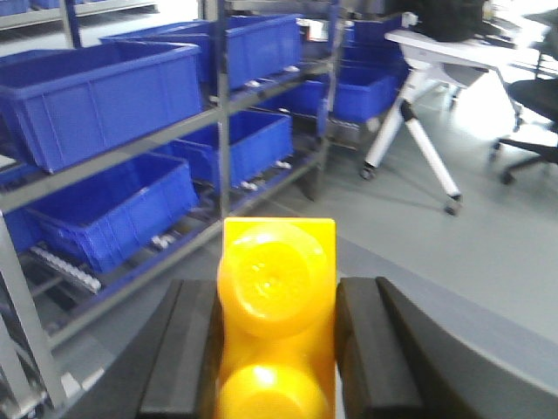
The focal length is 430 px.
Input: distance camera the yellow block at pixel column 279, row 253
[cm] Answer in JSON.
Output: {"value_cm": 9.8}
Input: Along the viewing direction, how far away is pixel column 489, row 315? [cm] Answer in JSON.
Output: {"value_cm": 151.5}
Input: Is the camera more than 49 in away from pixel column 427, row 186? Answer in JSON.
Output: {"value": true}
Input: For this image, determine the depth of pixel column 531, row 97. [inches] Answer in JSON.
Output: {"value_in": 82.8}
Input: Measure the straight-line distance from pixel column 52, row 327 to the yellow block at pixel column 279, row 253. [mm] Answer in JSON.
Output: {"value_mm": 1136}
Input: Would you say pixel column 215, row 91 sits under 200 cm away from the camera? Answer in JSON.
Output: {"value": true}
